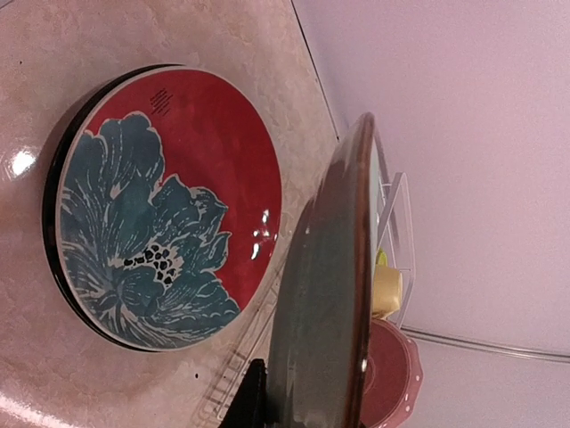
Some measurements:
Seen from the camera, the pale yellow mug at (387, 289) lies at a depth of 40.3 cm.
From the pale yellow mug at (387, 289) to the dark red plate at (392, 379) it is 12.2 cm.
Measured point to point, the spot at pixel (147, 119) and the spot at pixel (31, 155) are 8.2 cm apart.
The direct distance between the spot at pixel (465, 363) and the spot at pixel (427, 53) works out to 97.1 cm.
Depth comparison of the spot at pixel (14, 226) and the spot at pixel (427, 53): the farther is the spot at pixel (427, 53).
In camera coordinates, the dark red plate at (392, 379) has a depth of 33.1 cm.
